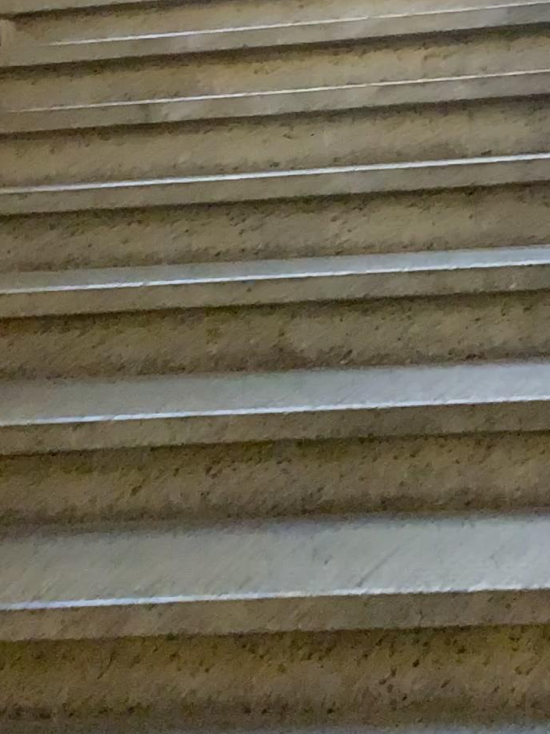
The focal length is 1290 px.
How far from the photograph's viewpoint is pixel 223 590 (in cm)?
162

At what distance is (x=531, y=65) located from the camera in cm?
269

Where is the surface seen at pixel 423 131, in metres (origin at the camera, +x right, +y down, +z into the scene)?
(0.30, -0.48, 2.59)

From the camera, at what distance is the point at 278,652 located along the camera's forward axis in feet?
5.36

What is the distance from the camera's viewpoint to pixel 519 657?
160 cm

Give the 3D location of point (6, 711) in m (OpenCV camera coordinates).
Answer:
(-0.34, 0.43, 1.69)

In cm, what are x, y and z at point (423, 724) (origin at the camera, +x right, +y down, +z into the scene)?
(18, 43, 160)

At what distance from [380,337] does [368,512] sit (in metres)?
0.36

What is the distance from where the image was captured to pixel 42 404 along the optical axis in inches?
83.0

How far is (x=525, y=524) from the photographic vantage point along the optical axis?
1.77 metres

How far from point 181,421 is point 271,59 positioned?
1244mm

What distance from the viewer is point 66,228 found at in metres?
2.59

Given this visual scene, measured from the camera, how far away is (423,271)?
2.17 meters

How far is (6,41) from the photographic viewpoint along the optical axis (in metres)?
3.32
